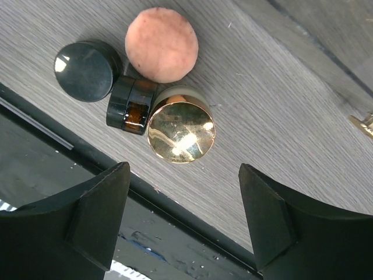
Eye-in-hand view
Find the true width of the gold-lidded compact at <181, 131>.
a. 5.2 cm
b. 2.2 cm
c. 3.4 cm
a

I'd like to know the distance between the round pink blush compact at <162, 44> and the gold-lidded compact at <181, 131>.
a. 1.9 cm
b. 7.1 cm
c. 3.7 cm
b

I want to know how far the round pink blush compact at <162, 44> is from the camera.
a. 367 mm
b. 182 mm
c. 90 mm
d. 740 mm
b

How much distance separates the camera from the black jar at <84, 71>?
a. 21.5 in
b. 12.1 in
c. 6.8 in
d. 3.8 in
c

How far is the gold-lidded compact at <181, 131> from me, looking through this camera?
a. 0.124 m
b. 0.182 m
b

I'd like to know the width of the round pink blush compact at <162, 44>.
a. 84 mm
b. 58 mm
b

